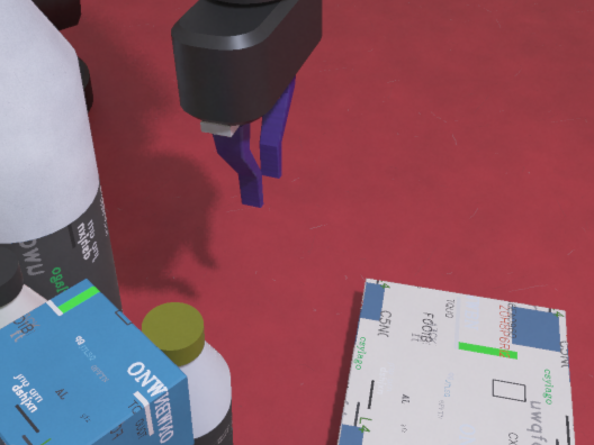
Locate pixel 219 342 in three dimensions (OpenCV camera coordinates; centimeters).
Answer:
(-5.5, 8.5, 55.7)

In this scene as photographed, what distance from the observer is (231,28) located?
1.090 ft

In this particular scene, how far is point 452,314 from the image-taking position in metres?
0.546

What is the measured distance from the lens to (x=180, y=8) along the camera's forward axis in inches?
35.73

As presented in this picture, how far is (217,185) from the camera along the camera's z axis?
68.0cm

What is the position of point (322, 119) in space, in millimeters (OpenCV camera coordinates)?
(24, -99, 757)

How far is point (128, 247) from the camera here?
2.040 ft

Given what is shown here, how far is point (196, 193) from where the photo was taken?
0.672m

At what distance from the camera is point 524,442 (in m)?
0.475

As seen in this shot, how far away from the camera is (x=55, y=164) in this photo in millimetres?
388

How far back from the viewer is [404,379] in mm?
504

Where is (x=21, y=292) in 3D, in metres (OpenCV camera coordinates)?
(-0.135, 0.034, 0.381)
